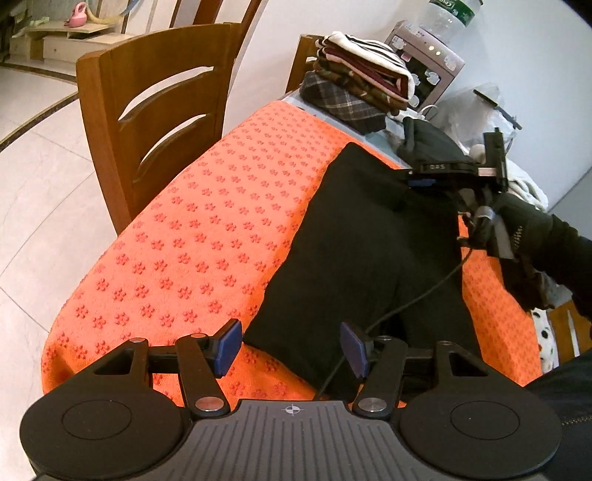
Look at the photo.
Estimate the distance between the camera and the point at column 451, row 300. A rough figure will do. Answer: Approx. 32 cm
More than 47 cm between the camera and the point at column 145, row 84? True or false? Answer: False
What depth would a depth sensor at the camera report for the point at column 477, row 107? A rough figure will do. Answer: Approx. 72 cm
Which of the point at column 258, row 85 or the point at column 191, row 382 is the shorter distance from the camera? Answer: The point at column 191, row 382
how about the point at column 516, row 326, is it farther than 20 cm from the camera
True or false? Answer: True
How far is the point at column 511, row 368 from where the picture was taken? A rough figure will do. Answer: Approx. 35 cm
